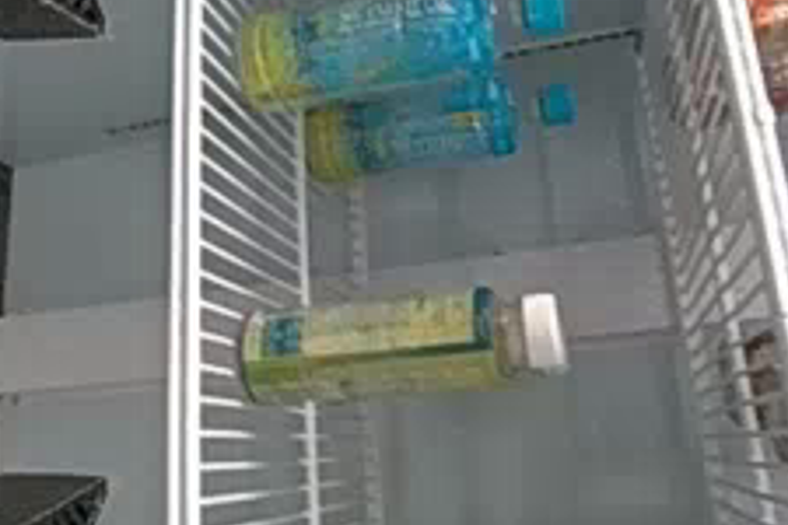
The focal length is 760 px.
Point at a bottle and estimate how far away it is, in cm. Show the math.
Pixel: (464, 341)
Endpoints: (241, 366), (558, 329)
Apparent span = √((558 − 241)² + (366 − 329)²) = 319 px
Physical span ≈ 17.9 cm
Depth = focal length × physical span / apparent span = 760 × 17.9 / 319 = 42.6 cm
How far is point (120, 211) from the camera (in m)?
0.854
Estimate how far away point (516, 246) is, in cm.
72.2
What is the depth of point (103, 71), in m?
0.712
